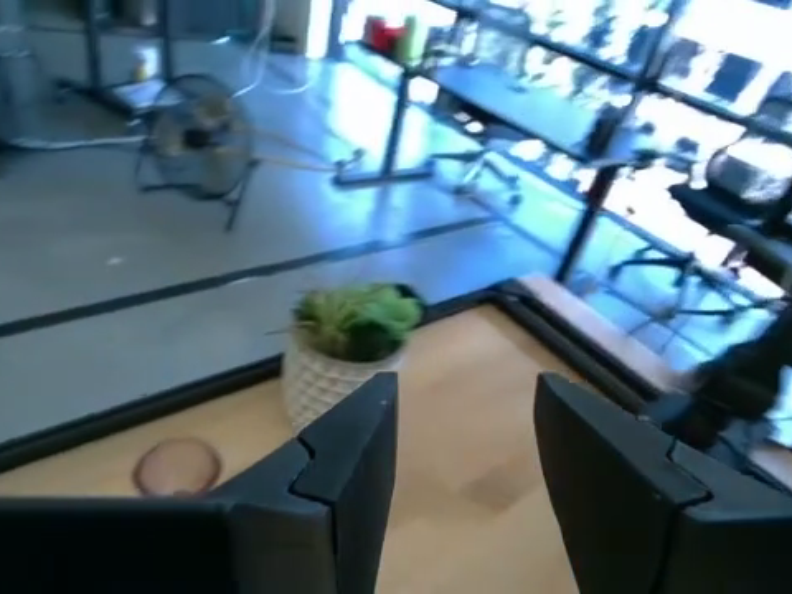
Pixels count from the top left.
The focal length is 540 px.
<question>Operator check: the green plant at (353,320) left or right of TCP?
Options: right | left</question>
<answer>left</answer>
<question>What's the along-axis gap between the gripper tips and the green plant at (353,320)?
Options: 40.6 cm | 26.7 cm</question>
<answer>40.6 cm</answer>
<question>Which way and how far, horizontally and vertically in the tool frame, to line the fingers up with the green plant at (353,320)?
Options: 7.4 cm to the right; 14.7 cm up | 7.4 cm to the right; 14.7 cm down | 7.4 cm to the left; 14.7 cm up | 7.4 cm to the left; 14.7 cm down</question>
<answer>7.4 cm to the left; 14.7 cm down</answer>
